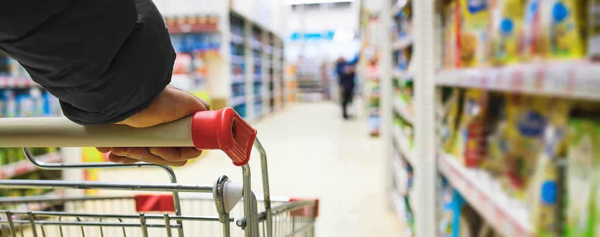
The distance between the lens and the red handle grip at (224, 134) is 28.4 inches.
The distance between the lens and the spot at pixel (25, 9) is 24.9 inches.
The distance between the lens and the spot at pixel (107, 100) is 27.4 inches.
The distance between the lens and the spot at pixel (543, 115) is 40.0 inches.
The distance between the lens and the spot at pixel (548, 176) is 36.7 inches.
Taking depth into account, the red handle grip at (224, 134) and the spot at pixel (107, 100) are 5.2 inches apart.
